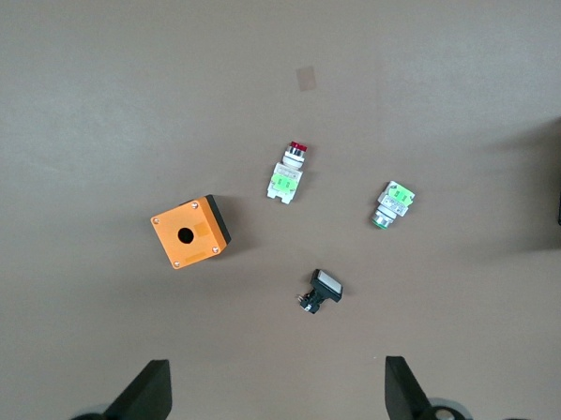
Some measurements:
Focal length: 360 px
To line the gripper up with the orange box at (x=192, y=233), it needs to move 14.0 centimeters to the left.
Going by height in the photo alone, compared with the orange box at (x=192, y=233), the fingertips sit lower.
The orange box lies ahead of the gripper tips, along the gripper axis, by 33.3 centimeters.
